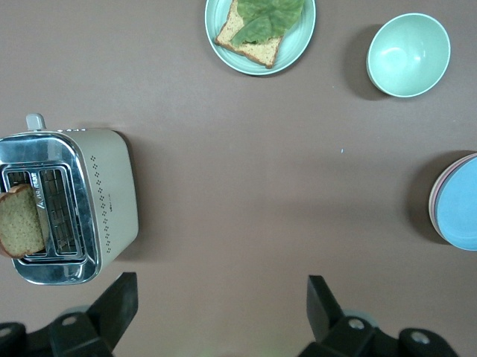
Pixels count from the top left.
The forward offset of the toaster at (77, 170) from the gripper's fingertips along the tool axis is 27.6 cm.
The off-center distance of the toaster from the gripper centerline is 23.8 cm to the left.
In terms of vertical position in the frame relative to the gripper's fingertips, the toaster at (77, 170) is further up.
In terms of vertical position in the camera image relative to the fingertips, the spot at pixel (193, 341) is further down.
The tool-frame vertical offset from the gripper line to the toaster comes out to 5.5 cm up.
